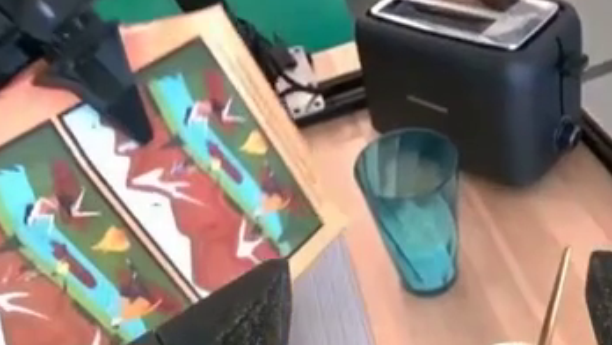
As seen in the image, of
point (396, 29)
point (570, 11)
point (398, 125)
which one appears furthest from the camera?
point (398, 125)

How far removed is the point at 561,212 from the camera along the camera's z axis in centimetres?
60.1

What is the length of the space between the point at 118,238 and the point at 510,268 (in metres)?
0.386

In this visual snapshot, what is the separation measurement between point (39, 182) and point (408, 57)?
405 millimetres

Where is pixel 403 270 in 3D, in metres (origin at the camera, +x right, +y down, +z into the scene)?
(0.096, 0.096, 0.553)

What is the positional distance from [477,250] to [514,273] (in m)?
0.050

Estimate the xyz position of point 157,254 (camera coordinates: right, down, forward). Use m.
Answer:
(-0.092, 0.052, 0.374)

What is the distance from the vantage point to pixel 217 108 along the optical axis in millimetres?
411

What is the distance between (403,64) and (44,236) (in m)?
0.419

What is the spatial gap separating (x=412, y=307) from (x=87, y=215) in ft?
1.096

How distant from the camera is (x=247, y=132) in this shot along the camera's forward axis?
0.419 metres

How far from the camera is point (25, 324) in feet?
1.089

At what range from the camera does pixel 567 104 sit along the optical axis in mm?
594

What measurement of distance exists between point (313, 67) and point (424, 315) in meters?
0.521

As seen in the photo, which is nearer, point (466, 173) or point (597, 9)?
point (466, 173)

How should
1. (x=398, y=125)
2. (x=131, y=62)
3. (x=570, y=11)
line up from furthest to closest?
(x=398, y=125) > (x=570, y=11) > (x=131, y=62)

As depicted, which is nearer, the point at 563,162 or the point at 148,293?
the point at 148,293

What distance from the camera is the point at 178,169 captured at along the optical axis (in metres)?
0.390

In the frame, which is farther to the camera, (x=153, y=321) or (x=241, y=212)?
(x=241, y=212)

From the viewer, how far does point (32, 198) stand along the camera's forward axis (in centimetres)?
34.3

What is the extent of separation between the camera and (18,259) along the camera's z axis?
33.5cm

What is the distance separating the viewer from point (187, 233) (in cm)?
38.5

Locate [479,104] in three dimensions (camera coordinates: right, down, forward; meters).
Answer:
(0.181, -0.071, 0.584)
